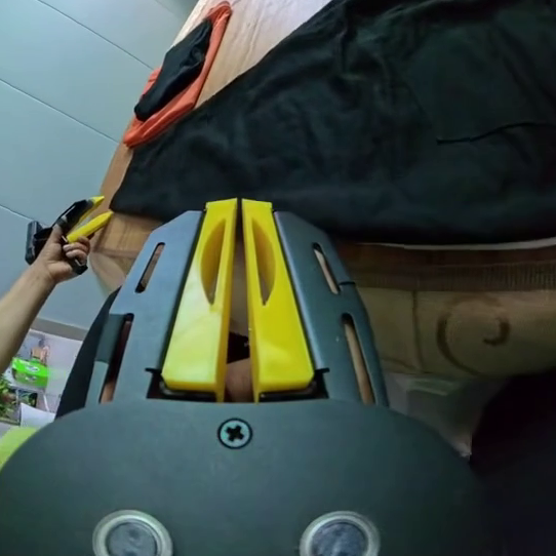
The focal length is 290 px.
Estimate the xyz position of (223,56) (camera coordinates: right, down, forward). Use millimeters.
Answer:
(-109, -474, 487)

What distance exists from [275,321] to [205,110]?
1.520 feet

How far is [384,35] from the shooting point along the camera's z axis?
0.670 ft

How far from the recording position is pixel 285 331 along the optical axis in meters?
0.075

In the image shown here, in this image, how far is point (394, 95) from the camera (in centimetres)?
19.6

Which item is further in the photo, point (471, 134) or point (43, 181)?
point (43, 181)

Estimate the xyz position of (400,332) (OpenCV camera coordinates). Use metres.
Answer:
(0.086, 0.041, 0.195)

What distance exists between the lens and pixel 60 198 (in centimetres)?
115.1

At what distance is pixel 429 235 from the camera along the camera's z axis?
0.148 metres

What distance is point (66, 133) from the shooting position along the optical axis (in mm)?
1088

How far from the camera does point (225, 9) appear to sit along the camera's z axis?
1.806ft

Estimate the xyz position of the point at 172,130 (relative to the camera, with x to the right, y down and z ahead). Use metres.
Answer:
(-0.206, -0.287, 0.486)

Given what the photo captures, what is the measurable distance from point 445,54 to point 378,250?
176mm

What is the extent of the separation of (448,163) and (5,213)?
1625mm

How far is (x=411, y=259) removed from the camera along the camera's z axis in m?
0.178

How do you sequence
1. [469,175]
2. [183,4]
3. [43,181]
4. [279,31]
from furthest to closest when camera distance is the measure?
[183,4] > [43,181] > [279,31] > [469,175]

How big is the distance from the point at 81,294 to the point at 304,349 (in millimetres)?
1697

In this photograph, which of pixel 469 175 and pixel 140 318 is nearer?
pixel 140 318

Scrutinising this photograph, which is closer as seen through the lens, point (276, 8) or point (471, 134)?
point (471, 134)

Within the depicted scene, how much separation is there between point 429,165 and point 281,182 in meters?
0.135

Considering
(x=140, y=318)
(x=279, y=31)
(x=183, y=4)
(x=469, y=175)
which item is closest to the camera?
(x=140, y=318)

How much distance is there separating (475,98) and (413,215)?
10.7 cm

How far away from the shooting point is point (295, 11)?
353mm
